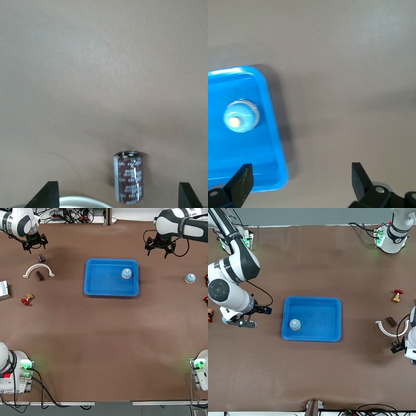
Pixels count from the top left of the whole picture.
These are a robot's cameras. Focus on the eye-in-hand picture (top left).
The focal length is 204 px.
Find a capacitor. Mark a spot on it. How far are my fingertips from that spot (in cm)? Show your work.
Where the fingertips would meet: at (118, 193), depth ≈ 16.4 cm
Capacitor: at (128, 178), depth ≈ 19.8 cm
Ahead = object depth - fingertip depth = 19.8 - 16.4 = 3.4 cm
Right of the fingertips ≈ 0.7 cm
Down from the fingertips ≈ -0.1 cm
Total distance = √(ahead² + right² + down²) = √(3.4² + 0.7² + (-0.1)²) = 3.5 cm
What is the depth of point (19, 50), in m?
0.223
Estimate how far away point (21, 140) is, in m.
0.237
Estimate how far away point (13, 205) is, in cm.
24.9
